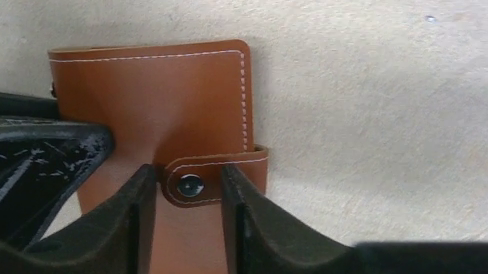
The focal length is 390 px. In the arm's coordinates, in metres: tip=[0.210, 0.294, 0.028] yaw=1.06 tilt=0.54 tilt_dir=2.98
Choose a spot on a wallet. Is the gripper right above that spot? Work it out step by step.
Wallet: pixel (174, 103)
Spot straight below the gripper: (187, 173)
Error right in the image ≈ -0.006 m
Error up in the image ≈ 0.027 m
Image right, in the arm's axes = (cos(yaw), sin(yaw)) = (cos(1.06), sin(1.06)) = (0.489, 0.872)
Image up, in the arm's axes = (-sin(yaw), cos(yaw)) = (-0.872, 0.489)
Move = error right × image right + error up × image up = -0.006 × (0.489, 0.872) + 0.027 × (-0.872, 0.489) = (-0.026, 0.008) m
Target = tip + move = (0.210, 0.294) + (-0.026, 0.008) = (0.184, 0.302) m
Length of the move = √((-0.026)² + 0.008²) = 0.027 m
Lined up (within 0.02 m)? 0.027 ≥ 0.02, so no
